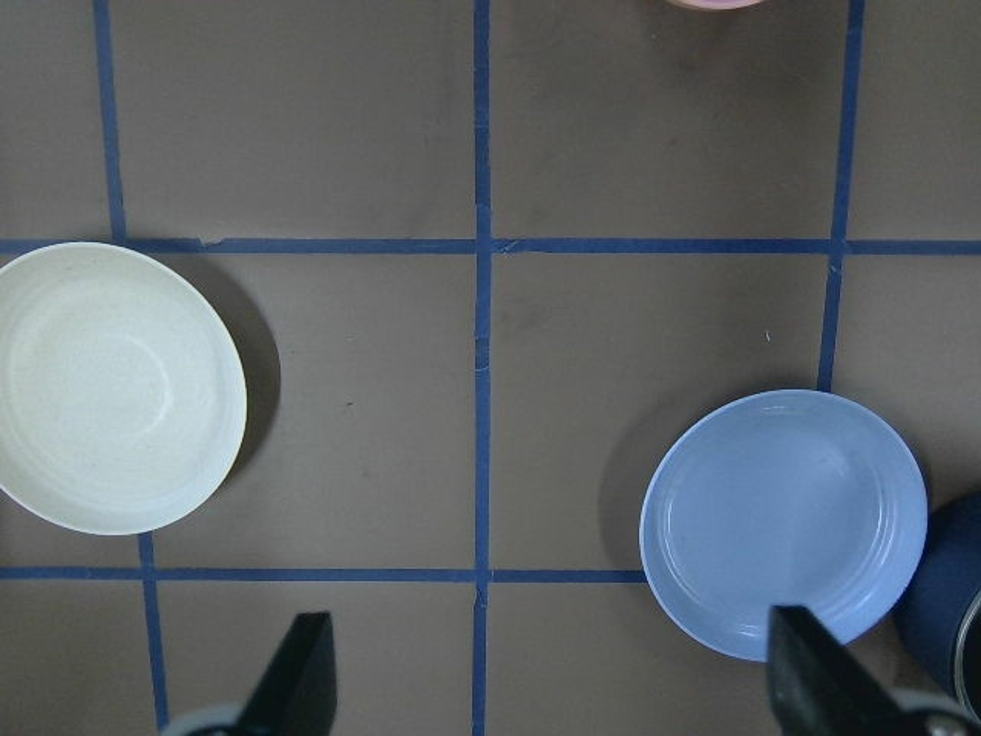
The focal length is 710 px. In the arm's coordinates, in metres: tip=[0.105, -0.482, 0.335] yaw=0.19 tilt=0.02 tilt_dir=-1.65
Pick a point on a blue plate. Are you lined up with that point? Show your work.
Blue plate: at (782, 523)
Going straight down, the gripper lands at: (514, 389)
Gap right in the image ≈ 0.191 m
Gap up in the image ≈ -0.102 m
Image right, in the arm's axes = (cos(yaw), sin(yaw)) = (cos(0.19), sin(0.19)) = (0.982, 0.189)
Image up, in the arm's axes = (-sin(yaw), cos(yaw)) = (-0.189, 0.982)
Move = gap right × image right + gap up × image up = 0.191 × (0.982, 0.189) + (-0.102) × (-0.189, 0.982) = (0.207, -0.064) m
Goal = tip + move = (0.105, -0.482) + (0.207, -0.064) = (0.312, -0.546) m
Distance to move = √(0.207² + (-0.064)²) = 0.217 m
Lined up (within 0.02 m)? 0.217 ≥ 0.02, so no
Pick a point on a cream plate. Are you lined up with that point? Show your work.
Cream plate: at (115, 388)
Going straight down, the gripper lands at: (514, 389)
Gap right in the image ≈ -0.278 m
Gap up in the image ≈ 0.008 m
Image right, in the arm's axes = (cos(yaw), sin(yaw)) = (cos(0.19), sin(0.19)) = (0.982, 0.189)
Image up, in the arm's axes = (-sin(yaw), cos(yaw)) = (-0.189, 0.982)
Move = gap right × image right + gap up × image up = -0.278 × (0.982, 0.189) + 0.008 × (-0.189, 0.982) = (-0.275, -0.045) m
Goal = tip + move = (0.105, -0.482) + (-0.275, -0.045) = (-0.170, -0.527) m
Distance to move = √((-0.275)² + (-0.045)²) = 0.279 m
Lined up (within 0.02 m)? 0.279 ≥ 0.02, so no
